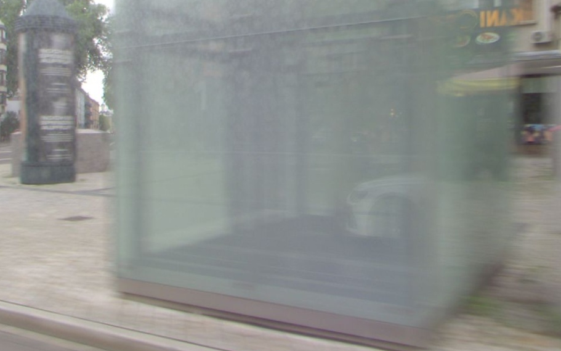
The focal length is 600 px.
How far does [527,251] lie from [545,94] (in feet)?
58.1

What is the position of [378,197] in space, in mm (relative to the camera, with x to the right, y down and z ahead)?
(645, 135, 4055)

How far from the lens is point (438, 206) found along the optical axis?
4.08m

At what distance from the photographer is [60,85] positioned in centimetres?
1636

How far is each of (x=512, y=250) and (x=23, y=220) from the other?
8.00 meters

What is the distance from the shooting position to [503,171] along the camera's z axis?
14950mm

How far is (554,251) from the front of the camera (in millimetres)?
7706

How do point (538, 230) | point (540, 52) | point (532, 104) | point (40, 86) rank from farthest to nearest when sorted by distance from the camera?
point (532, 104) → point (540, 52) → point (40, 86) → point (538, 230)

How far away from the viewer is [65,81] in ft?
53.8

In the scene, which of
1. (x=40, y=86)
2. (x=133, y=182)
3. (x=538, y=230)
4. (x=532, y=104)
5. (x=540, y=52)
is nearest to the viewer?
(x=133, y=182)

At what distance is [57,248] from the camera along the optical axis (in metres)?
7.75

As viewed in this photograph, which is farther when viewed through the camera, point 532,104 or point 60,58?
point 532,104

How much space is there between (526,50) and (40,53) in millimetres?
17868

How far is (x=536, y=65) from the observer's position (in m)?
22.3

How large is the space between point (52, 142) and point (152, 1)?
40.8 feet

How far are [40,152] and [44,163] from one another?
288 mm

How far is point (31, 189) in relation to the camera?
1513 cm

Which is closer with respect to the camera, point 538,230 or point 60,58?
point 538,230

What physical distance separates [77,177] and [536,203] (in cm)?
1235

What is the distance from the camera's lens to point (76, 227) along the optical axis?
9.85 meters

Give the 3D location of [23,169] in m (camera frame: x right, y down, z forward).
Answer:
(-7.09, -0.17, 16.43)

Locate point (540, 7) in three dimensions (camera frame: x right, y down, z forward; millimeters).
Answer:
(9983, -6232, 23277)

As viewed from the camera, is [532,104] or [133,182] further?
[532,104]
